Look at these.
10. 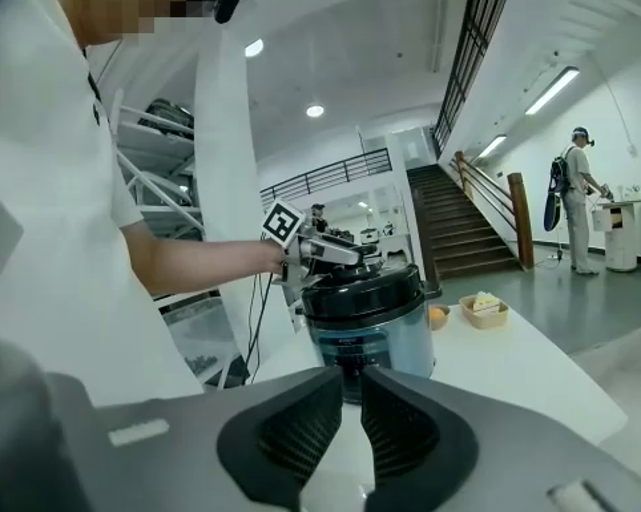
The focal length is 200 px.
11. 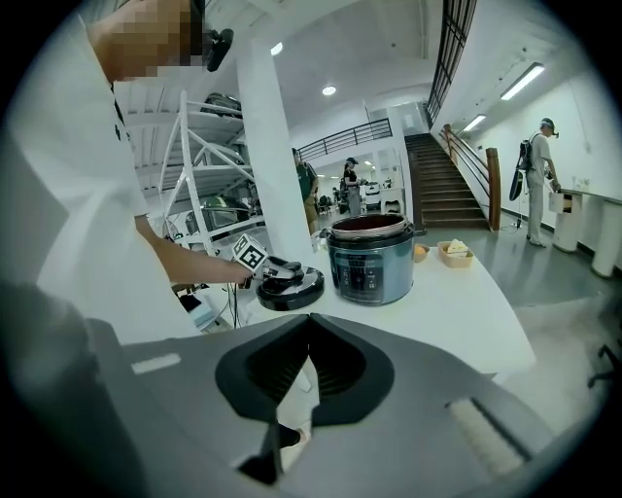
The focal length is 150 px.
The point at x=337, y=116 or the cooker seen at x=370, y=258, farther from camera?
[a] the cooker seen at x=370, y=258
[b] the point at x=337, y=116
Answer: [b] the point at x=337, y=116
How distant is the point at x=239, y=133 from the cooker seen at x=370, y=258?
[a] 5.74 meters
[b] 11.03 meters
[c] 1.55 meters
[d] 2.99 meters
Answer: [c] 1.55 meters
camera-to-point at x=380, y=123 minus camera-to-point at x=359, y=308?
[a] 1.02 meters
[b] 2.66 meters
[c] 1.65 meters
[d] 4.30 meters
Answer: [d] 4.30 meters
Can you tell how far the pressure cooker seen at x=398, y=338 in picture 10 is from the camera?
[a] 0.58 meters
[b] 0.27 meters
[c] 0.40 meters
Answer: [b] 0.27 meters
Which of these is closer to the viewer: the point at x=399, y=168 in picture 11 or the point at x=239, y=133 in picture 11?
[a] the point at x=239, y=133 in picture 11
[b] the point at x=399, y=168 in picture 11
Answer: [a] the point at x=239, y=133 in picture 11
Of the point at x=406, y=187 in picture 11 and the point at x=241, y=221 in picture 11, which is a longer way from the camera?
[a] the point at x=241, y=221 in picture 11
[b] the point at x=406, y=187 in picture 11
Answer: [b] the point at x=406, y=187 in picture 11
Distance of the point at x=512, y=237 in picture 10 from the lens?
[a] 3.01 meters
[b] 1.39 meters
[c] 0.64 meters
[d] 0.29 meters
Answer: [a] 3.01 meters
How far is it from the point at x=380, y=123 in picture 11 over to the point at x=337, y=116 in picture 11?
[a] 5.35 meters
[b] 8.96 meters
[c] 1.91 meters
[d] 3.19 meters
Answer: [c] 1.91 meters
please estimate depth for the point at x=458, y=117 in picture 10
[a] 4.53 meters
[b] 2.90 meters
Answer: [b] 2.90 meters
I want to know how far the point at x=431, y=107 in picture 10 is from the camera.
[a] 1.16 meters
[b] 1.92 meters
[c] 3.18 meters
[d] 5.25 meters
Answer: [d] 5.25 meters
